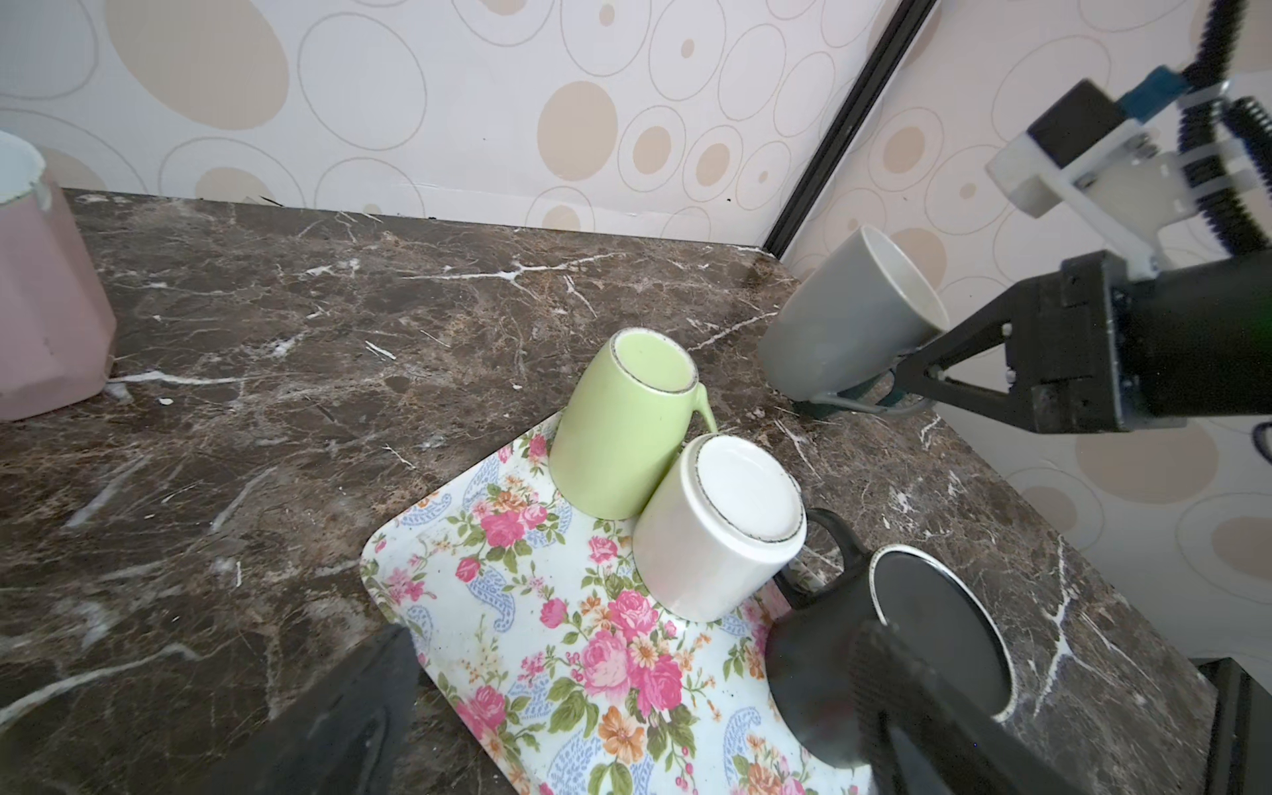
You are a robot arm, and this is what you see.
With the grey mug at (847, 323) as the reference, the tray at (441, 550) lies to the left in the picture.
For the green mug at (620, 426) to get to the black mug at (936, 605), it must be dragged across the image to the right.
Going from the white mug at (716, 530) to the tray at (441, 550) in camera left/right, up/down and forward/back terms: 15 cm to the left, 2 cm down and 2 cm forward.
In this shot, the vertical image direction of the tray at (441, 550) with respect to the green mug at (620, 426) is down.
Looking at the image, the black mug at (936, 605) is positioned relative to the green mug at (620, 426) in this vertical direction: down.
